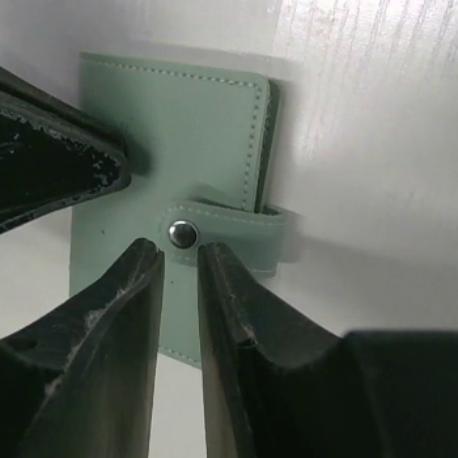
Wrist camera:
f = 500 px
Q1. How much more must the gripper move forward for its fingers to be level with the snap stud at (185, 233)?
A1. About 1.5cm.

Q2. Report fingertip-to-card holder at (179, 126) range.
A2. About 4.4cm.

